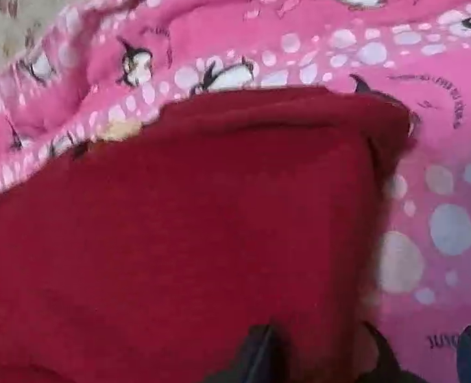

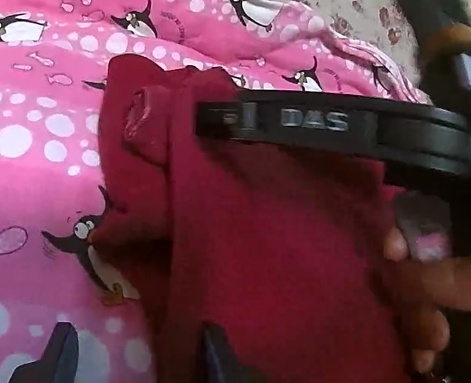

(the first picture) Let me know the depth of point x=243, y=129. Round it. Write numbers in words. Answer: Eighteen centimetres
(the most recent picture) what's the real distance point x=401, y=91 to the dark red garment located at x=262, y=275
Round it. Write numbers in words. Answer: Thirty-nine centimetres
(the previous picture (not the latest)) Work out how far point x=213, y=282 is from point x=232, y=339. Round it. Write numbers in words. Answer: Two centimetres
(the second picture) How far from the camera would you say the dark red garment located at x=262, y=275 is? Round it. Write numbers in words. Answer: Fourteen centimetres
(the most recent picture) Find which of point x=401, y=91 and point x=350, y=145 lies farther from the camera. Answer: Point x=401, y=91
